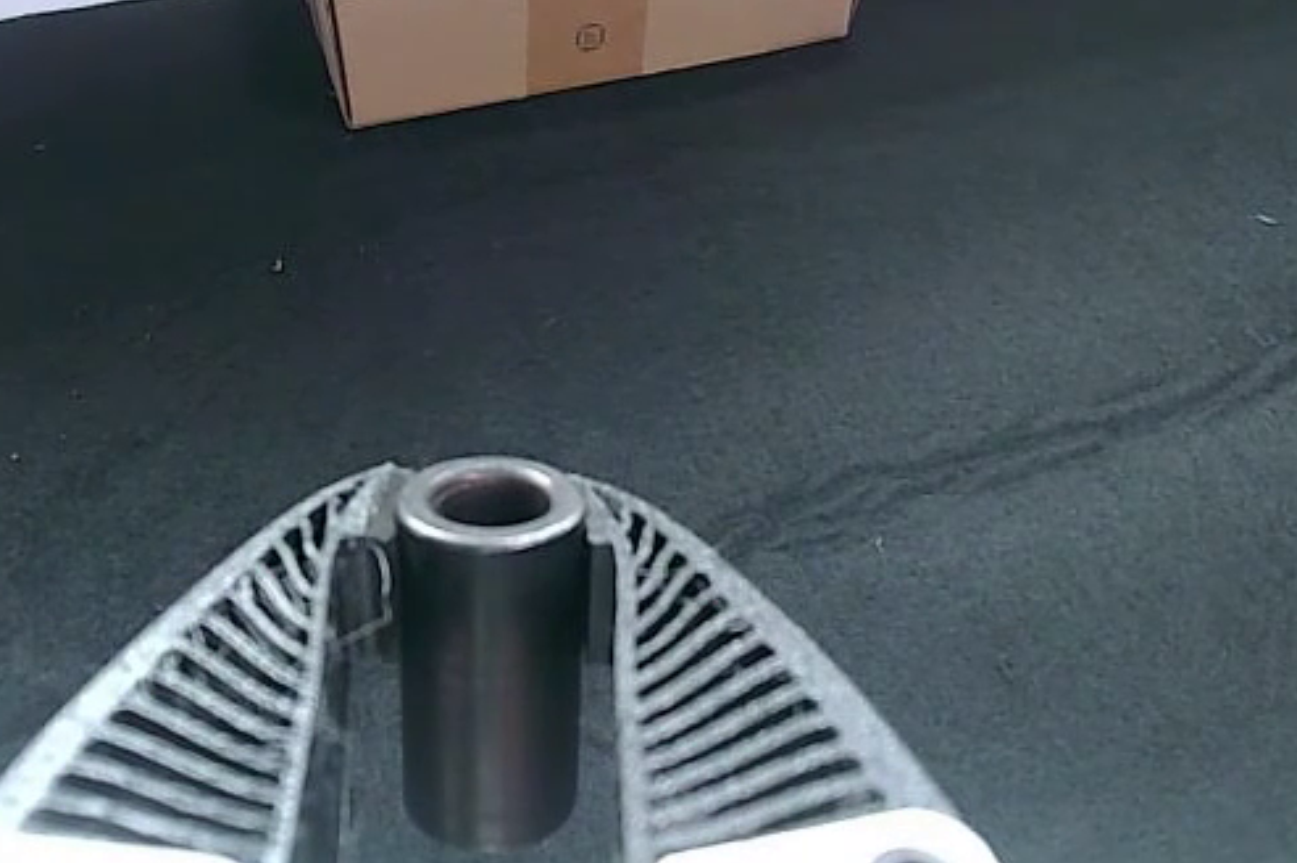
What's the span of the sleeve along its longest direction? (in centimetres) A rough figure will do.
4 centimeters
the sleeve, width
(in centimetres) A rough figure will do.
2 centimeters
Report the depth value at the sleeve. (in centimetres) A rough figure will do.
12 centimeters
